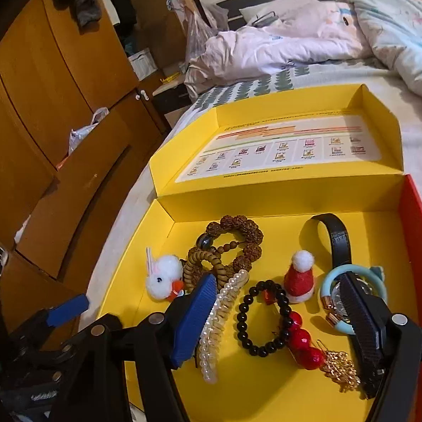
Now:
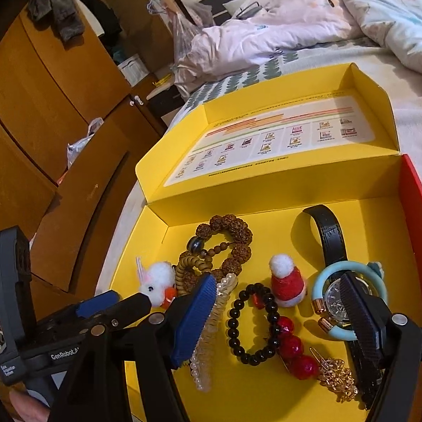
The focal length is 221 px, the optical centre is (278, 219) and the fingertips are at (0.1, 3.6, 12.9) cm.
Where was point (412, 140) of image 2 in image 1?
[413, 162]
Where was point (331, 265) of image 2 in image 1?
[337, 267]
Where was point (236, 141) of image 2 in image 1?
[250, 147]
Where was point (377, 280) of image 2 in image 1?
[378, 283]
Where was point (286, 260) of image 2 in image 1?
[308, 256]
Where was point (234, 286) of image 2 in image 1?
[245, 282]
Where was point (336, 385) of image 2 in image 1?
[340, 375]
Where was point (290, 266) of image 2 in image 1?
[310, 262]
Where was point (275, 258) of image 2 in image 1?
[298, 254]
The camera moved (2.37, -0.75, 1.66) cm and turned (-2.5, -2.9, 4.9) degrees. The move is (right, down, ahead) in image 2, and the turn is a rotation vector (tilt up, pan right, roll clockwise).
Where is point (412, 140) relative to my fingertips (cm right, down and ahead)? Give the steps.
Match in image 1: (413, 162)
Lens distortion: too large to triangulate
Estimated depth ≈ 23.5 cm
Right of the camera ≈ 17.5 cm
Down from the camera ≈ -10.2 cm
Offset = (right, down, depth) - fingertips = (17.5, -10.2, 23.5) - (0.1, 3.6, 12.9) = (17.4, -13.8, 10.6) cm
Between the fingers? no
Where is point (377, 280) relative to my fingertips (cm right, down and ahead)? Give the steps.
Match in image 1: (378, 283)
Lens distortion: too large to triangulate
Estimated depth ≈ 15.1 cm
Right of the camera ≈ 7.5 cm
Down from the camera ≈ 4.6 cm
Offset = (right, down, depth) - fingertips = (7.5, 4.6, 15.1) - (0.1, 3.6, 12.9) = (7.4, 1.0, 2.2) cm
Between the fingers? no
